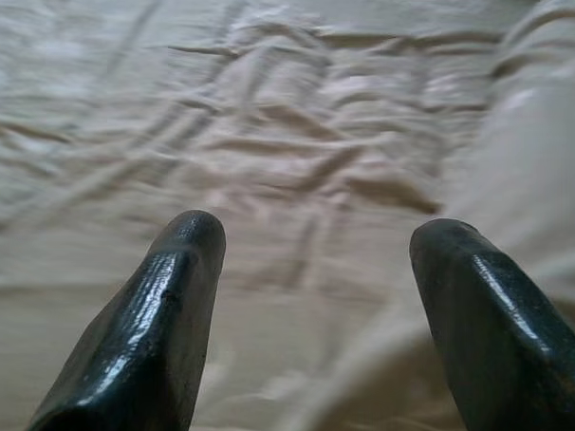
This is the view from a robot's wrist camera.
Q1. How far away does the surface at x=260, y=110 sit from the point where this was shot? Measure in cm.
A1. 47.2cm

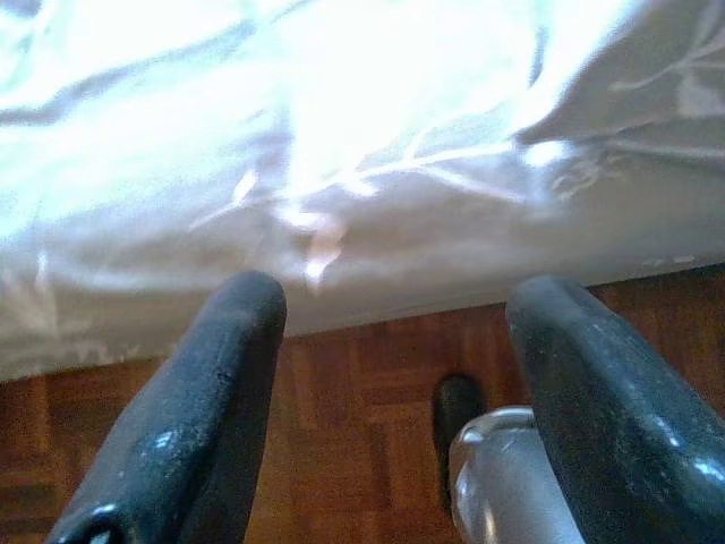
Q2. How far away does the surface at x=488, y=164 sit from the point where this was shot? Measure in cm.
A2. 23.1cm

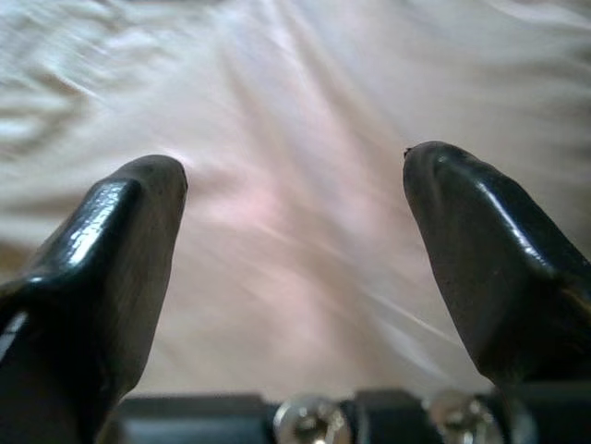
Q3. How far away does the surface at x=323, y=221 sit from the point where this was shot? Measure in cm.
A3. 16.6cm

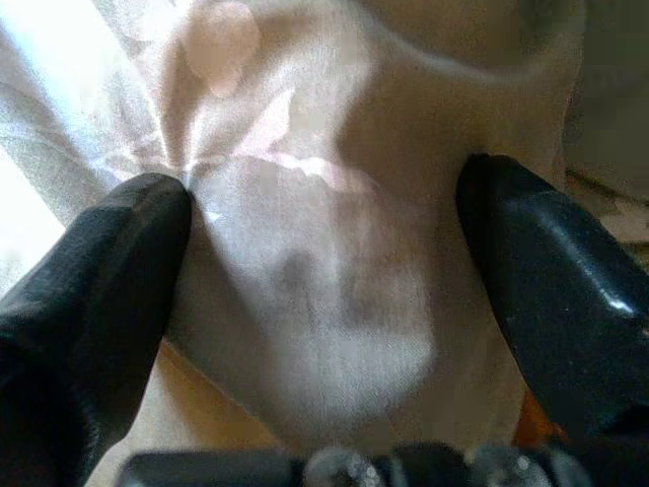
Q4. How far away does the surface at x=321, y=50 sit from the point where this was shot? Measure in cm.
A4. 7.6cm

